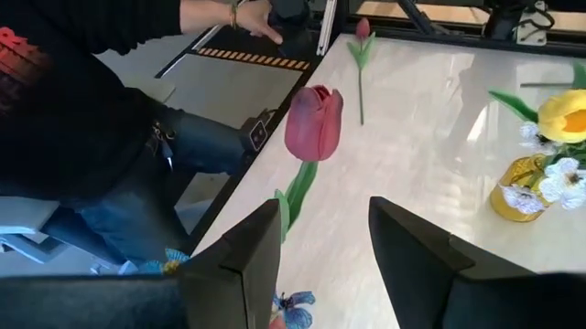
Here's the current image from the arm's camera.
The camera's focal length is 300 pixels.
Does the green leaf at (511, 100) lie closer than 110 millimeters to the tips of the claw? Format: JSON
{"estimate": false}
